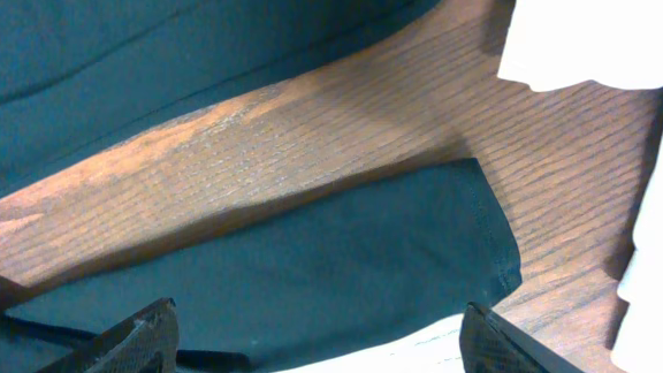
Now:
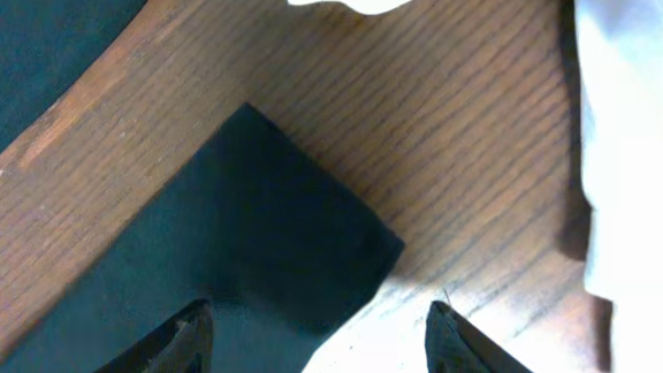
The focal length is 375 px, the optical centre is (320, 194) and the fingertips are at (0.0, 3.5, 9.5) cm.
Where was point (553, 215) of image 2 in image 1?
[607, 247]
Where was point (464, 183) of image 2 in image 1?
[557, 213]
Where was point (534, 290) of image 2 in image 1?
[581, 290]
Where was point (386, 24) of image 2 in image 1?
[538, 98]
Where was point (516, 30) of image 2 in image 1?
[621, 126]
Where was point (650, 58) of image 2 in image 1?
out of view
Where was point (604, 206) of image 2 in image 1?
[644, 249]
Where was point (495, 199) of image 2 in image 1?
[574, 228]
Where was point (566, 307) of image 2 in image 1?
[596, 305]
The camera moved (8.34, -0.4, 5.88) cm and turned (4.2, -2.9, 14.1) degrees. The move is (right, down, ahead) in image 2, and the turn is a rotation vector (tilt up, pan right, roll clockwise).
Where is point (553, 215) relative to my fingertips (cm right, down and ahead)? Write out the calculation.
Match in image 1: (607, 247)
Lens distortion: small
Without the rotation = (607, 247) rotated by (-4.2, 2.9, -14.1) degrees = (648, 200)
Parallax in x = 648 − 553 = 95 px
Pixels from centre = 648 − 320 = 328 px
Depth = (focal length × move right − pixels from centre × move ahead) ÷ parallax = (375 × 8.34 − 328 × 5.88) ÷ 95 = (3127.5 − 1928.64) ÷ 95 = 1198.86 ÷ 95 = 12.6 cm
Right of the camera = (x − centre x) × depth ÷ focal length = (553 − 320) × 12.6 ÷ 375 = 7.8 cm
Down from the camera = (y − centre y) × depth ÷ focal length = (215 − 194) × 12.6 ÷ 375 = 0.7 cm
Offset = (right, down, depth) − fingertips = (7.8, 0.7, 12.6) − (0.0, 3.5, 9.5) = (7.8, -2.8, 3.1) cm
Between the fingers? no
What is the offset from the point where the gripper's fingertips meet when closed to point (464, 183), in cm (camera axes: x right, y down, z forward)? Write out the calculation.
Match in image 1: (557, 213)
Lens distortion: small
Without the rotation = (557, 213) rotated by (-4.2, 2.9, -14.1) degrees = (585, 179)
Parallax in x = 585 − 464 = 121 px
Pixels from centre = 585 − 320 = 265 px
Depth = (focal length × move right − pixels from centre × move ahead) ÷ parallax = (375 × 8.34 − 265 × 5.88) ÷ 121 = (3127.5 − 1558.2) ÷ 121 = 1569.3 ÷ 121 = 13.0 cm
Right of the camera = (x − centre x) × depth ÷ focal length = (464 − 320) × 13.0 ÷ 375 = 5.0 cm
Down from the camera = (y − centre y) × depth ÷ focal length = (183 − 194) × 13.0 ÷ 375 = -0.4 cm
Offset = (right, down, depth) − fingertips = (5.0, -0.4, 13.0) − (0.0, 3.5, 9.5) = (5.0, -3.9, 3.5) cm
Between the fingers? no
